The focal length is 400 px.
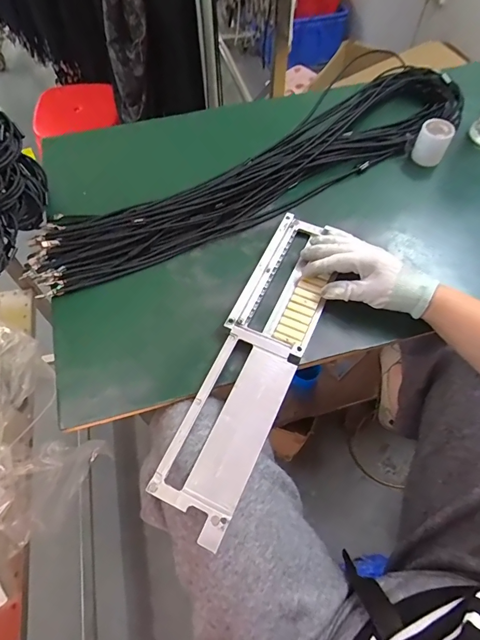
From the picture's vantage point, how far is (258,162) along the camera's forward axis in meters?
0.614

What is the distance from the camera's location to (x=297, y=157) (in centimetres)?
60.9

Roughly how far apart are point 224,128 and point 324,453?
92.8 cm

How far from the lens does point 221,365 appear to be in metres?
0.465

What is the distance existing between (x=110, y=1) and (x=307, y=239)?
0.778 m

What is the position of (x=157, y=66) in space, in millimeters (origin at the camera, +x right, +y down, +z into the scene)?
(-203, -627, 990)

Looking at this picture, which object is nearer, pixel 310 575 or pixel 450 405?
pixel 310 575

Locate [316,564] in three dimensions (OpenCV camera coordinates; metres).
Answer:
(0.085, 0.270, 0.443)

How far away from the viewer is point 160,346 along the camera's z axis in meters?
0.495

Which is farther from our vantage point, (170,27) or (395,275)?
(170,27)

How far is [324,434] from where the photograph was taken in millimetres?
1213

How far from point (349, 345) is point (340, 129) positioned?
14.83 inches

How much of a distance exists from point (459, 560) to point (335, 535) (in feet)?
2.438

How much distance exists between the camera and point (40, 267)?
516 millimetres

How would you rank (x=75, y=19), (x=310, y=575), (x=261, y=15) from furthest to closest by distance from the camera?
(x=75, y=19)
(x=261, y=15)
(x=310, y=575)

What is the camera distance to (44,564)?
1.044 meters

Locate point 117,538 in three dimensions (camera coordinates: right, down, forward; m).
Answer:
(-0.328, 0.585, 1.077)

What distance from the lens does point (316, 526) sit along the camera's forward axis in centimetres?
113.0

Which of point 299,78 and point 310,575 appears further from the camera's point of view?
point 299,78

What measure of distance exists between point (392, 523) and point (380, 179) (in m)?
0.949

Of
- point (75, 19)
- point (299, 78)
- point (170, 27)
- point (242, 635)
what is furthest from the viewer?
point (299, 78)

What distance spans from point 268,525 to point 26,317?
0.715 metres

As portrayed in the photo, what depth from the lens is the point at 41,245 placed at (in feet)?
1.719
